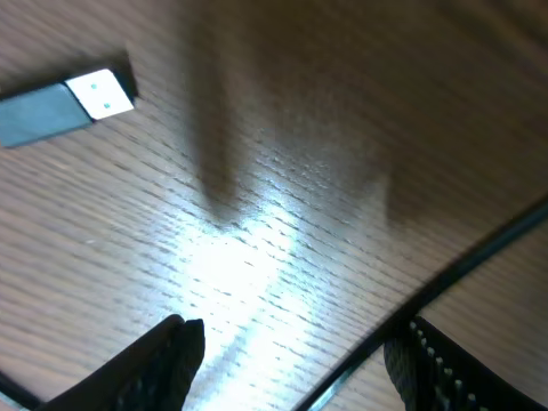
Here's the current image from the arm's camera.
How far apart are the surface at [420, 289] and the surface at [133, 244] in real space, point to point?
0.103 m
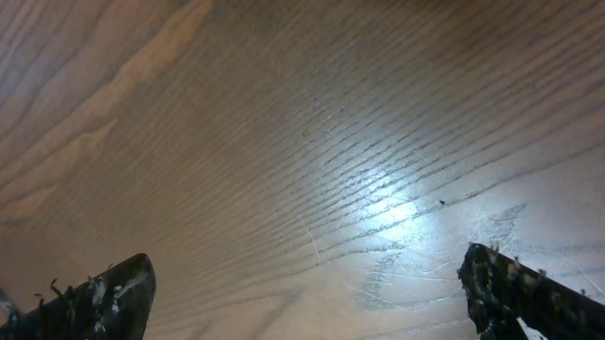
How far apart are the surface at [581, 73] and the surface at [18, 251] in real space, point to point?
0.475 m
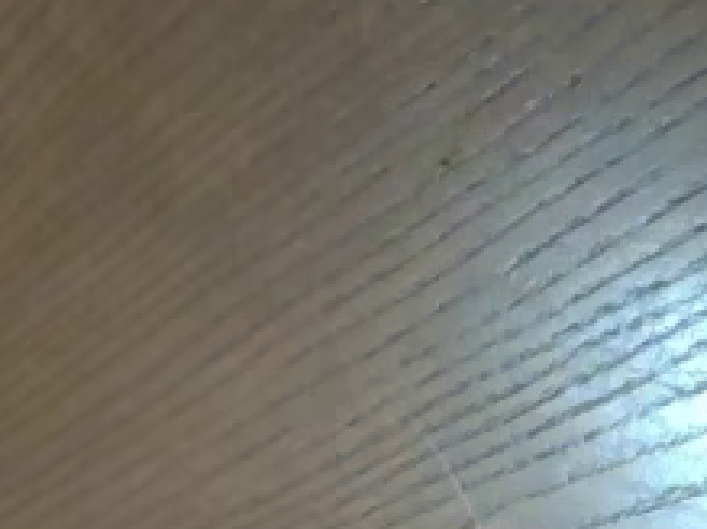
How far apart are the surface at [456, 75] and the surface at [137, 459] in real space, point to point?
0.116 m
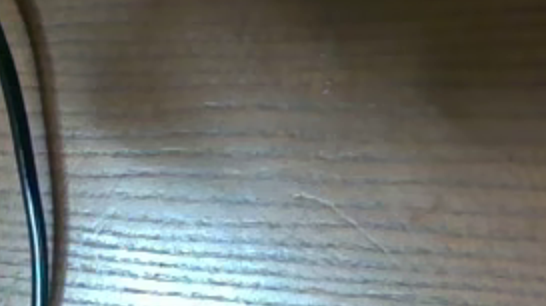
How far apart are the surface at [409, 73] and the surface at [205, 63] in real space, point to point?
0.043 m
